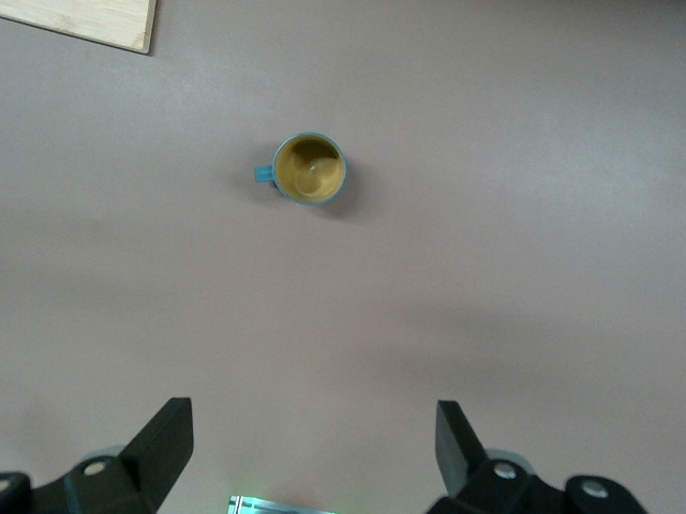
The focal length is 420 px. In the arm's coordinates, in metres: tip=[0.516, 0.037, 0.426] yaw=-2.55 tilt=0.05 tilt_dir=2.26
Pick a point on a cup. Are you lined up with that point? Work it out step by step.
Cup: at (308, 168)
Spot straight below the gripper: (333, 250)
Error right in the image ≈ -0.033 m
Error up in the image ≈ 0.112 m
Image right, in the arm's axes = (cos(yaw), sin(yaw)) = (cos(-2.55), sin(-2.55)) = (-0.830, -0.558)
Image up, in the arm's axes = (-sin(yaw), cos(yaw)) = (0.558, -0.830)
Move = error right · image right + error up · image up = -0.033 · (-0.830, -0.558) + 0.112 · (0.558, -0.830) = (0.090, -0.075) m
Goal = tip + move = (0.516, 0.037) + (0.090, -0.075) = (0.606, -0.038) m
Length of the move = √(0.090² + (-0.075)²) = 0.117 m
Lined up (within 0.02 m)? 0.117 ≥ 0.02, so no
